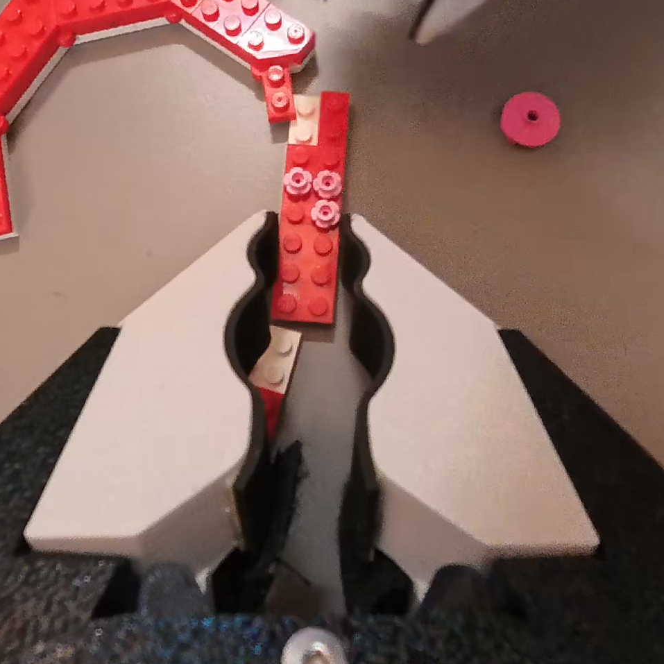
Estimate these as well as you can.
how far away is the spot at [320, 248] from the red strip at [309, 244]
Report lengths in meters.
0.004 meters
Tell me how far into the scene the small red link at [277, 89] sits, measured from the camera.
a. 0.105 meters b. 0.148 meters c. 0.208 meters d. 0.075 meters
b
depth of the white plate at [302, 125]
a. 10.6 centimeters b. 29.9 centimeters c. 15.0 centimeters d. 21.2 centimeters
c
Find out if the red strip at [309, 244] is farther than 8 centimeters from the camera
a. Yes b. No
a
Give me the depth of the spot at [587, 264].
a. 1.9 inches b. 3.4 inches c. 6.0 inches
c
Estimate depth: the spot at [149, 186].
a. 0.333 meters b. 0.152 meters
b
